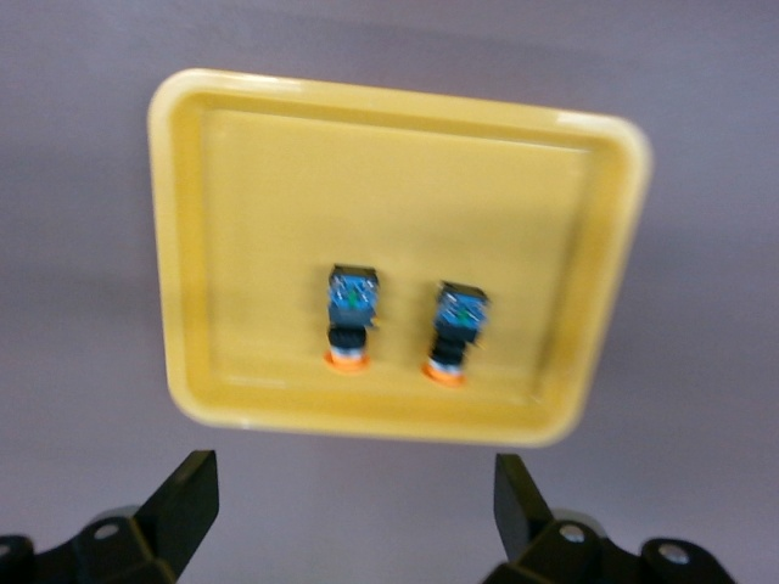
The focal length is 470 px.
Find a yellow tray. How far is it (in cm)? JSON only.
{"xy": [287, 179], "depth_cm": 34.3}
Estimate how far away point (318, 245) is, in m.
0.362
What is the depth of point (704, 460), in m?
0.447
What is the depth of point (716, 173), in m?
0.351
